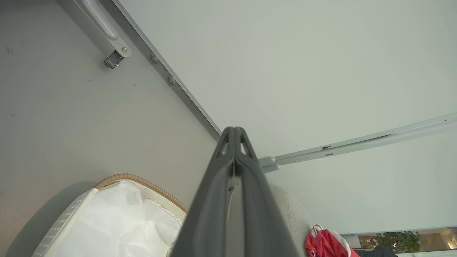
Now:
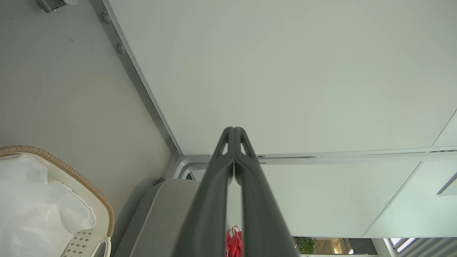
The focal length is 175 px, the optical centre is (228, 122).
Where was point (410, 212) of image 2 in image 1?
out of view
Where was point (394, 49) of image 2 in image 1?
out of view
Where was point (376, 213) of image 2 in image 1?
out of view
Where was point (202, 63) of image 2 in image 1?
[241, 68]
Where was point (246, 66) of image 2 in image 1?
[285, 58]
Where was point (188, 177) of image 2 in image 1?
hidden
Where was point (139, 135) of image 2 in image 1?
[203, 150]
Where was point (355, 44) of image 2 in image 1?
out of view
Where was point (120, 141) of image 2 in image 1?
[189, 158]
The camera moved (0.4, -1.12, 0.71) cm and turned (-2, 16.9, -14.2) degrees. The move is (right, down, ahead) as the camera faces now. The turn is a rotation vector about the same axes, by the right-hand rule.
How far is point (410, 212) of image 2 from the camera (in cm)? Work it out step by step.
Same point in image 1: out of view, so can't triangulate
Estimated depth ~ 92.1 cm
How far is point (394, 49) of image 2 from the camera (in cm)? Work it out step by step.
Same point in image 1: out of view, so can't triangulate
Estimated depth ~ 47.0 cm
